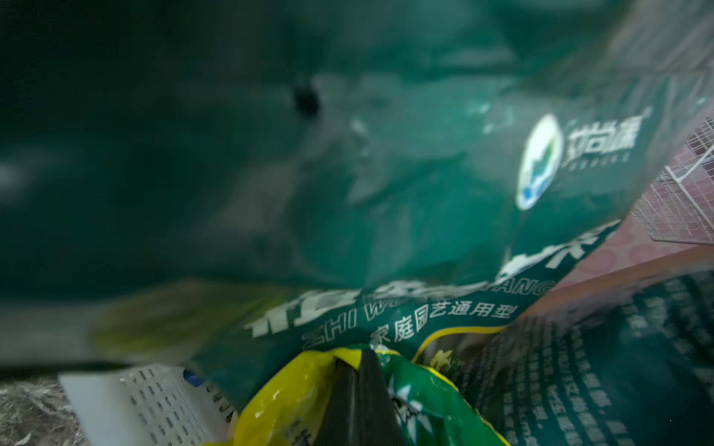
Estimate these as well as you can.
1. camera to the spot at (x=342, y=375) distance pls
7.9 cm
2. Give me the range from the camera to the spot at (x=122, y=381).
18.9 cm
3. Compare the depth of the spot at (x=59, y=385) and the spot at (x=347, y=341); which is closer to the camera?
the spot at (x=347, y=341)
